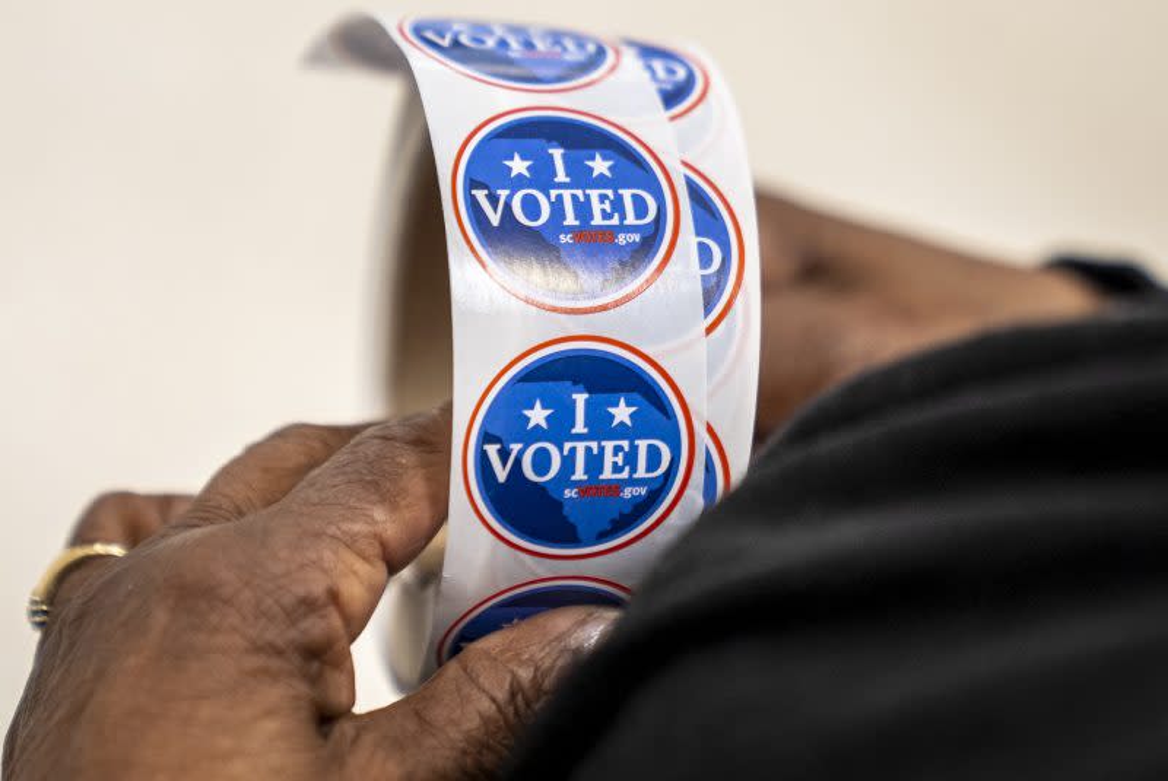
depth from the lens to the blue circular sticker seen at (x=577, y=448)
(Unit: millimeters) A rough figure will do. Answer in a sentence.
From the lens, the blue circular sticker seen at (x=577, y=448) is about 353 millimetres away.

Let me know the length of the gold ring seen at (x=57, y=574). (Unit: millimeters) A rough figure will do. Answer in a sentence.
The real-world length of the gold ring seen at (x=57, y=574) comes to approximately 23 millimetres.

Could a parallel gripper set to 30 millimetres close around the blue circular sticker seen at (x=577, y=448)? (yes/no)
no

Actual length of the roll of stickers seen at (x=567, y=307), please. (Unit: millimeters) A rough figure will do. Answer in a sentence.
Based on the photo, the length of the roll of stickers seen at (x=567, y=307) is estimated at 116 millimetres.

